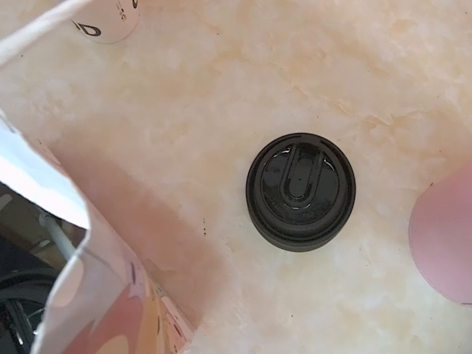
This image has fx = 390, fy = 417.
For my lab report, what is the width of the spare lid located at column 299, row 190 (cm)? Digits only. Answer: 8.8
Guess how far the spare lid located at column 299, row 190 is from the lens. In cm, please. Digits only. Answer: 30.4
